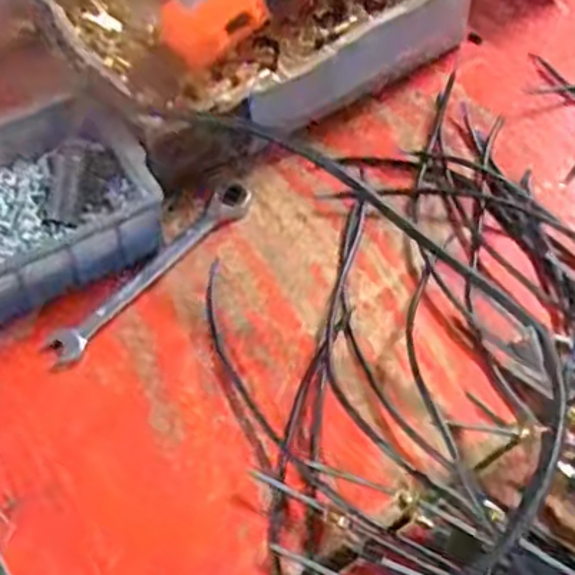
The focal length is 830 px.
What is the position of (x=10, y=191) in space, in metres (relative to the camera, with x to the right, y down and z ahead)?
(-0.159, -0.054, 0.497)

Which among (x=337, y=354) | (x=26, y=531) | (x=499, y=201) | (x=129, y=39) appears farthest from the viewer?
(x=129, y=39)

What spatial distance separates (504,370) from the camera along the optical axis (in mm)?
455

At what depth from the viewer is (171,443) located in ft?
1.429

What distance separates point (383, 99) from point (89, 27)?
7.83 inches

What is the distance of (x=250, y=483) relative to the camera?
0.421 m

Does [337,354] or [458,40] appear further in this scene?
[458,40]

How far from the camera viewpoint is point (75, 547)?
41.0 cm

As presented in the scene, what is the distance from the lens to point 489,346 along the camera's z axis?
18.19 inches

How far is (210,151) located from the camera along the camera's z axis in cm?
50.0

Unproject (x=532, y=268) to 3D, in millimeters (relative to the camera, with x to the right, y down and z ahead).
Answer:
(142, -11, 478)

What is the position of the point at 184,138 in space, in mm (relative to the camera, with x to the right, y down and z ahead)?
(-58, -84, 489)

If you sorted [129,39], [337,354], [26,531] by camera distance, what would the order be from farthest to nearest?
[129,39] → [337,354] → [26,531]

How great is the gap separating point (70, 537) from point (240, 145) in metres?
0.242

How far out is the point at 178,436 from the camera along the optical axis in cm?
43.8

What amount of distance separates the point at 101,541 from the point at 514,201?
308 mm

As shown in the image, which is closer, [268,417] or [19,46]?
[268,417]

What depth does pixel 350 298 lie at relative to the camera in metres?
0.478

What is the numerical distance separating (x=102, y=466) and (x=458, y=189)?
26.6 cm

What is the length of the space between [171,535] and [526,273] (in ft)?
0.810

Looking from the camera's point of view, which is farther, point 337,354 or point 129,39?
point 129,39

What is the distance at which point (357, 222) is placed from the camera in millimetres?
505

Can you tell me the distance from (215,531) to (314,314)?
0.134 m
